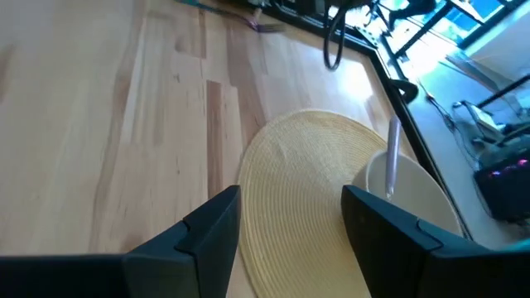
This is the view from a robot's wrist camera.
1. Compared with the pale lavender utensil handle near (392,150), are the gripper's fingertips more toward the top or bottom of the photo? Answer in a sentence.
The gripper's fingertips are closer to the bottom edge than the pale lavender utensil handle near (392,150).
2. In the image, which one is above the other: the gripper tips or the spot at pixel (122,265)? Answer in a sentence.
The gripper tips appear above the spot at pixel (122,265) in the image.
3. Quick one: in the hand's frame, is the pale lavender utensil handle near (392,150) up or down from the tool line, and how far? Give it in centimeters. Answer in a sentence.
For the arm to point straight at the pale lavender utensil handle near (392,150), its up/down shift in gripper coordinates is 5.4 cm down.
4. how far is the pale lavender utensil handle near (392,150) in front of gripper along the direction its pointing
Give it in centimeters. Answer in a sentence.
The pale lavender utensil handle near (392,150) is 19.6 cm ahead.
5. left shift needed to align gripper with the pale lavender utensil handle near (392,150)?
No
